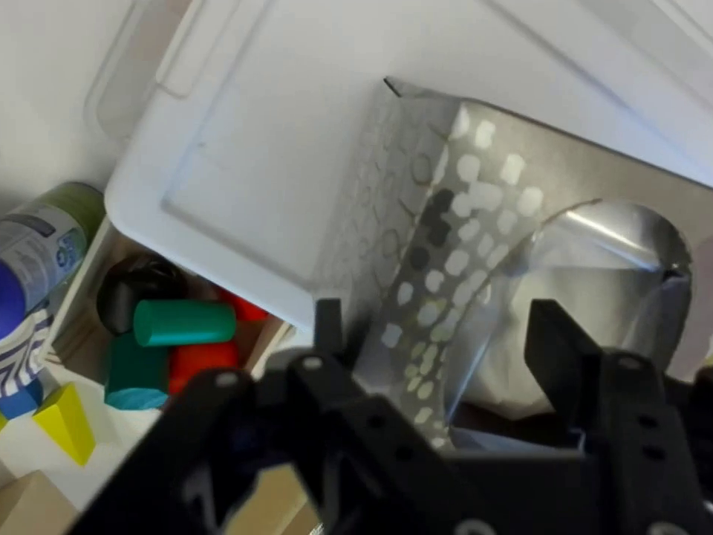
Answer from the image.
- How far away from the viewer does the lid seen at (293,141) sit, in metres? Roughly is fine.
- 0.24 metres
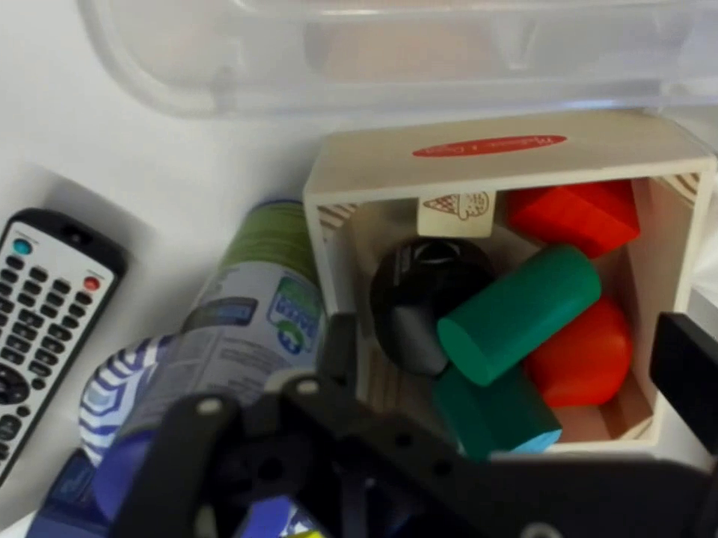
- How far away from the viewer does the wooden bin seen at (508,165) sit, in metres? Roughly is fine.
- 0.18 metres
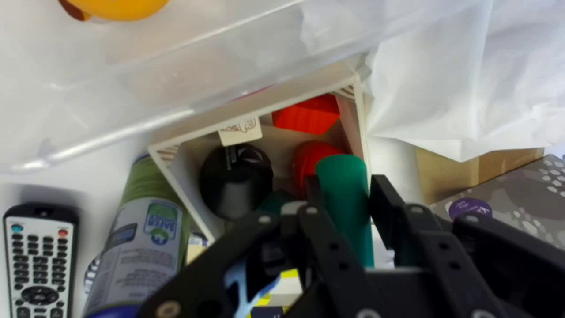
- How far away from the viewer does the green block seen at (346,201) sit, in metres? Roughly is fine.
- 0.16 metres
